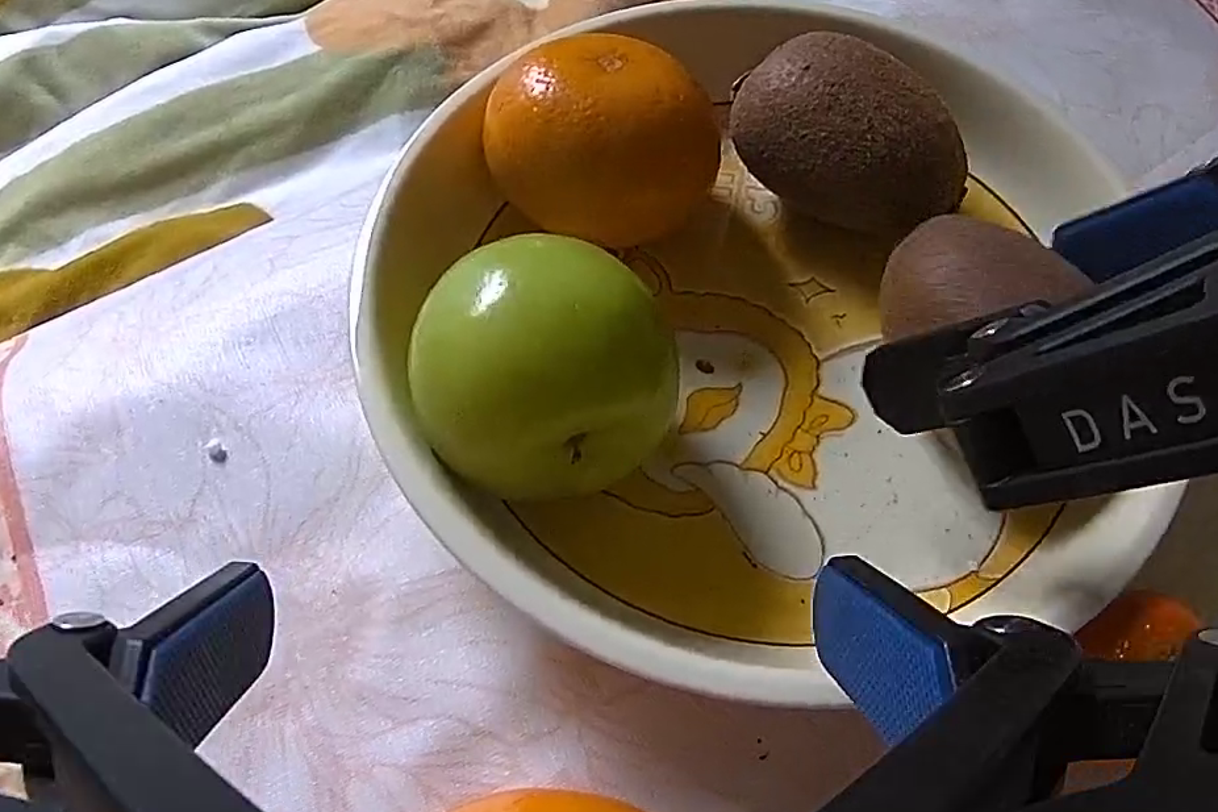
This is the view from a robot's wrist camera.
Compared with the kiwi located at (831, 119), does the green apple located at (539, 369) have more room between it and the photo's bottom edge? no
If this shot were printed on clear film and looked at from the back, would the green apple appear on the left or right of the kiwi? right
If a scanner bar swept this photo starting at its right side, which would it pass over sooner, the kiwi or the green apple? the kiwi
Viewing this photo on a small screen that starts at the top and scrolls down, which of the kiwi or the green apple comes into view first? the kiwi
